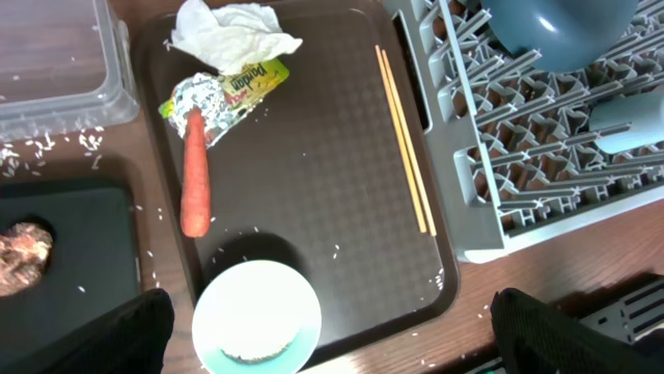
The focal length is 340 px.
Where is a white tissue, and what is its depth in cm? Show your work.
Pixel: (231, 35)
Opposite edges: (171, 34), (301, 42)
Size in pixels = sqrt((301 - 171)**2 + (42 - 34)**2) = 130 px
Real size ~ 13.9 cm
Depth = focal length * real size / size in pixels = 340 * 13.9 / 130 = 36.4 cm
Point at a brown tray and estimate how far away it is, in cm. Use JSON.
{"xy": [312, 195], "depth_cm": 38.7}
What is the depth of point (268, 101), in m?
0.384
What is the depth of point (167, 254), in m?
0.349
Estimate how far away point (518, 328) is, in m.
0.084
